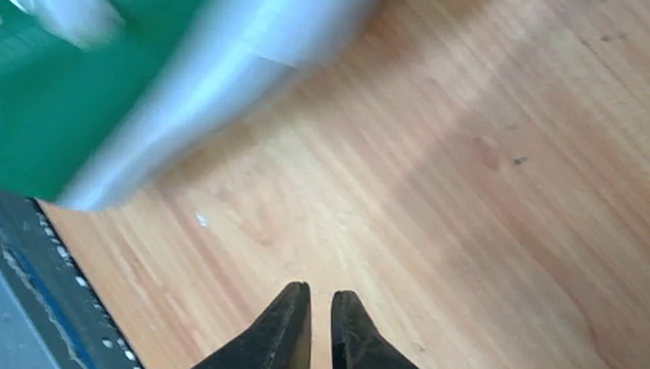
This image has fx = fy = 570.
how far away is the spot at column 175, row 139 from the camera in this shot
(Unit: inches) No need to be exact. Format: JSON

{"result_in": 8}

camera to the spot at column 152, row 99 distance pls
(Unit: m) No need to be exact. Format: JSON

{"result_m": 0.19}

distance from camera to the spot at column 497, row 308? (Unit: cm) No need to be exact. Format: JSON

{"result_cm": 16}

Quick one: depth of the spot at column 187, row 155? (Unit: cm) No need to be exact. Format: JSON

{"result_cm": 25}

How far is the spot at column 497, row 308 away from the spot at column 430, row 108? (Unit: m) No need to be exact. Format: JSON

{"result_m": 0.06}

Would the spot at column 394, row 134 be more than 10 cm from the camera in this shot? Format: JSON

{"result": true}

